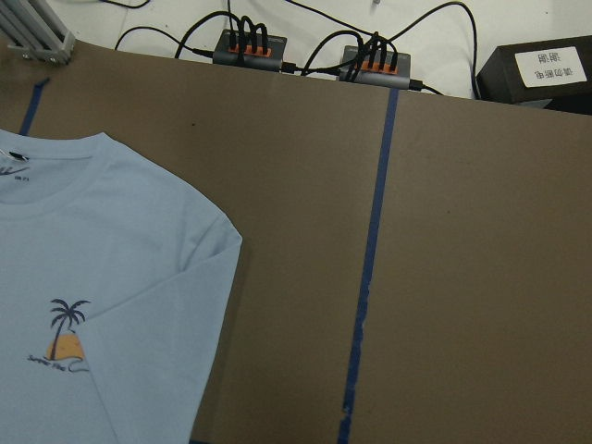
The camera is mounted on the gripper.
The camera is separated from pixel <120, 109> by 48.5 centimeters.
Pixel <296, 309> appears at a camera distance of 43.0 centimeters.
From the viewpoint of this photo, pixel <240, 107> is 48.4 centimeters away.
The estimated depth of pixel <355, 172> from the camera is 46.5 centimeters.
